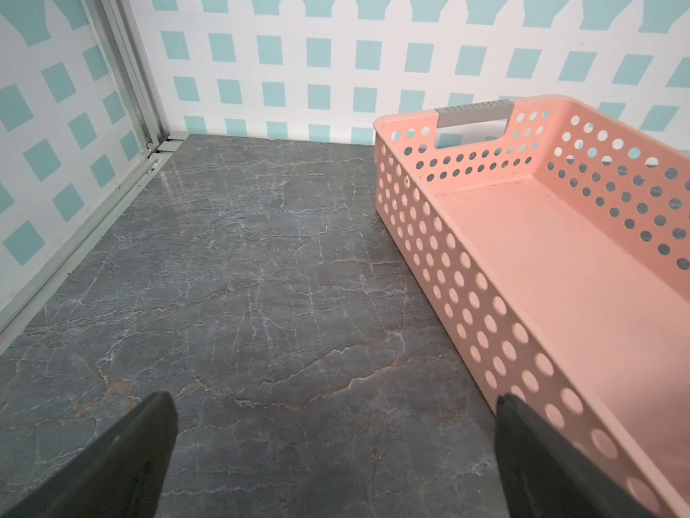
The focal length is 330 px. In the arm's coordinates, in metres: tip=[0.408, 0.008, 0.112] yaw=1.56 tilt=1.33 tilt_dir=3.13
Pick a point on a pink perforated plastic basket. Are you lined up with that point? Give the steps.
Pink perforated plastic basket: at (567, 275)
Spot straight below the gripper: (326, 507)
Gap right in the picture: about 0.194 m
Gap up in the picture: about 0.135 m
Picture right, in the arm's axes = (cos(yaw), sin(yaw)) = (cos(1.56), sin(1.56)) = (0.011, 1.000)
Picture up, in the arm's axes = (-sin(yaw), cos(yaw)) = (-1.000, 0.011)
Move = gap right * picture right + gap up * picture up = 0.194 * (0.011, 1.000) + 0.135 * (-1.000, 0.011) = (-0.133, 0.195) m
New position = tip + move = (0.408, 0.008) + (-0.133, 0.195) = (0.275, 0.203) m
Length of the move = sqrt((-0.133)^2 + 0.195^2) = 0.236 m
Lined up (within 0.02 m)? 0.236 >= 0.02, so no
